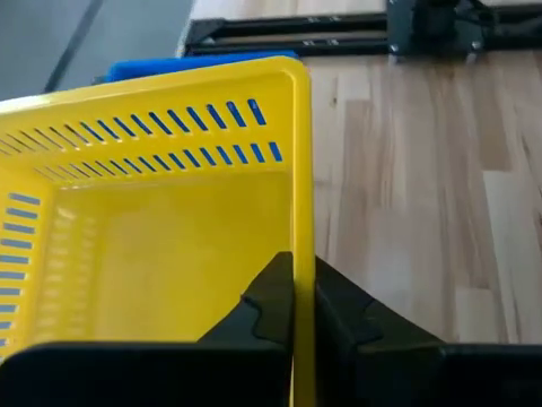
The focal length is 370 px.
**Question:** Point to the lifted yellow basket, then give the depth in m.
**Answer:** [108, 215], 0.194 m

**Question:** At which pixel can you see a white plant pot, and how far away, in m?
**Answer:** I can't answer that: there isn't a white plant pot in the photo.

**Question:** Measure how far the spot at [339, 274] and the spot at [116, 219] are from each other.
**Answer:** 0.144 m

